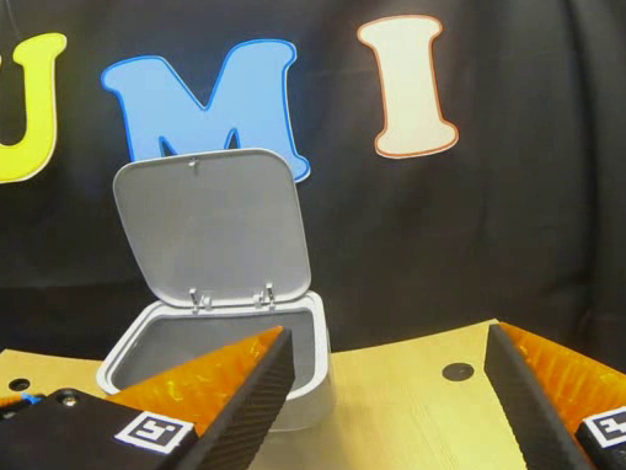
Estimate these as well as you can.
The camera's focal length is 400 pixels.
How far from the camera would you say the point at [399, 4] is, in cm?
61.3
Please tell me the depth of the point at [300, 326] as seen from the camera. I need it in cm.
41.5
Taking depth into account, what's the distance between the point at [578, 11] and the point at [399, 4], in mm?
401
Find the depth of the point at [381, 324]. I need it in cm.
80.1
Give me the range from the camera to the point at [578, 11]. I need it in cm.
55.0
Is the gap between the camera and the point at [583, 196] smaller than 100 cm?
Yes
